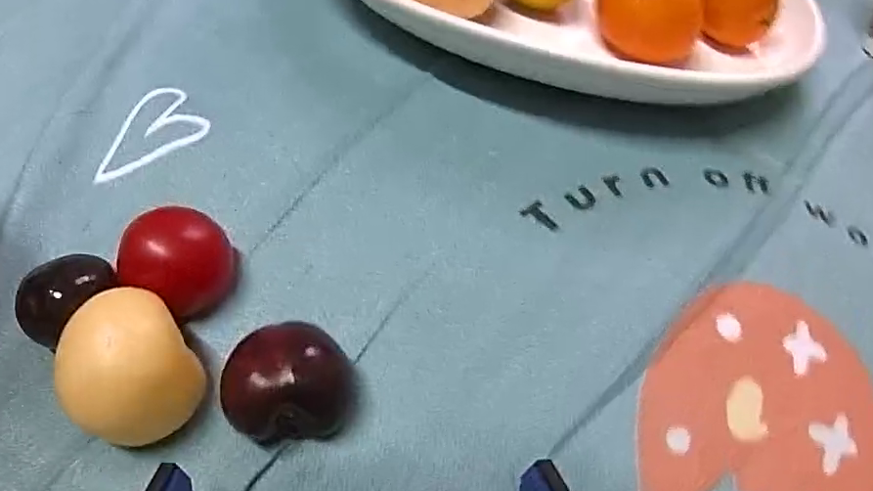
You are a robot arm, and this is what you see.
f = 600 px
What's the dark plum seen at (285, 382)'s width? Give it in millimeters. 32mm
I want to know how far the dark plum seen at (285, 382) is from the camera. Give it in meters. It's about 0.135m away.
